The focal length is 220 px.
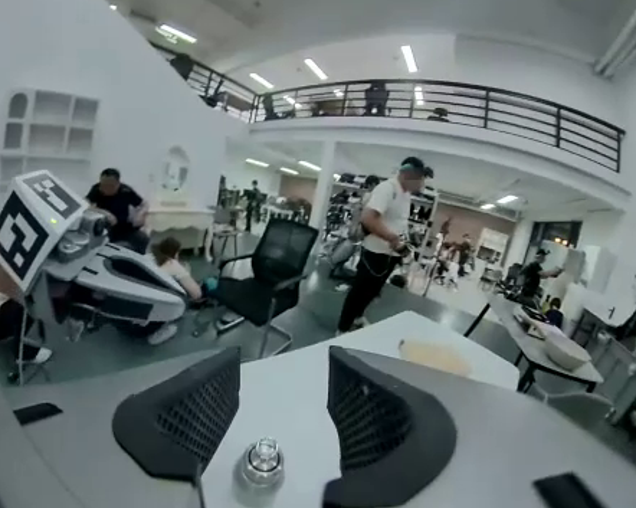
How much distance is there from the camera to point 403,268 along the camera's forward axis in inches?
156.00

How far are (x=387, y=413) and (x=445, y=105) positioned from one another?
171.45 inches

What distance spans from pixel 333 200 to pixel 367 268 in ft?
8.687

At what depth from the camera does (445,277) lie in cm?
425.5

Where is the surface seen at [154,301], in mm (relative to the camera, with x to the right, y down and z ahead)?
(-138, 43, 153)

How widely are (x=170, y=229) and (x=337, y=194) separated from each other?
3.058m

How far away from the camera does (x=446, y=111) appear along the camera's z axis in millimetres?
2943

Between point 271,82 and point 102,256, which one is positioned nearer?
point 102,256

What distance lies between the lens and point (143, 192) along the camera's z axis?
2051 mm

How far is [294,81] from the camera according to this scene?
411.5 centimetres

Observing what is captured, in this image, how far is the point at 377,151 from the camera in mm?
3735

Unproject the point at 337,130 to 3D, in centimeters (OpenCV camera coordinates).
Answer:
(42.4, -233.8, 381.1)

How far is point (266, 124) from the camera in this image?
4.524m

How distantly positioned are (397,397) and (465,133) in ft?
12.766

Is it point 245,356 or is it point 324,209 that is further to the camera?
point 324,209

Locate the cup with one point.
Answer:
(261, 465)

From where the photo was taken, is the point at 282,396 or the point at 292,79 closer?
the point at 282,396

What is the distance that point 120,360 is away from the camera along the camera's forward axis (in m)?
0.954
